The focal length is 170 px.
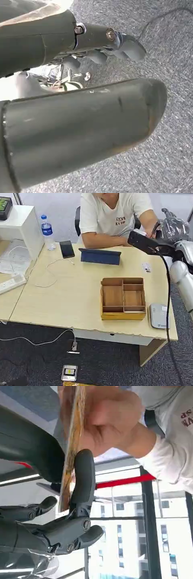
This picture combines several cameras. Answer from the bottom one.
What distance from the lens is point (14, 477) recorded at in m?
3.504

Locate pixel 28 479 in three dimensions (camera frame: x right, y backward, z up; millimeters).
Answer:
(-1415, -3442, 70)

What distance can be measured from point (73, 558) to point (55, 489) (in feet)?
9.392

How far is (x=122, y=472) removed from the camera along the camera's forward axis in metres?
3.681

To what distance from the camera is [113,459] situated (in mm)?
3448

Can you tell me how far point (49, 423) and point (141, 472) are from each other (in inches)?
80.99

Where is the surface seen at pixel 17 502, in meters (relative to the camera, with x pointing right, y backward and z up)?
(-1.661, -3.455, -0.426)

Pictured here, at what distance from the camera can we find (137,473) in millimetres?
3538

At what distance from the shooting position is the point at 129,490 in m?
3.780

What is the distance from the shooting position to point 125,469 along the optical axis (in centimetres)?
352.3

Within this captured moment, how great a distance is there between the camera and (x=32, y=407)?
1.707m

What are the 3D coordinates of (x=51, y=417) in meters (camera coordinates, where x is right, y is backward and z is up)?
(-0.497, -1.893, 0.720)

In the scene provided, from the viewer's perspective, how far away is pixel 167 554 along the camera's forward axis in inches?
116.82

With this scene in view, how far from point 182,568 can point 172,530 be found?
55.7cm

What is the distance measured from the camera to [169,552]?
116.71 inches
